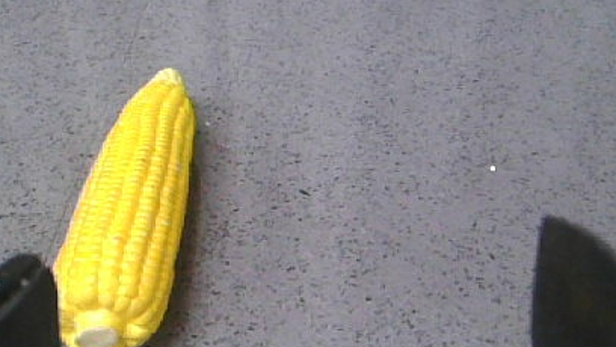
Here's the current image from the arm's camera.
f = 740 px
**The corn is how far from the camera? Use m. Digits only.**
0.30

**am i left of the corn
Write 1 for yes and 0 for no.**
0

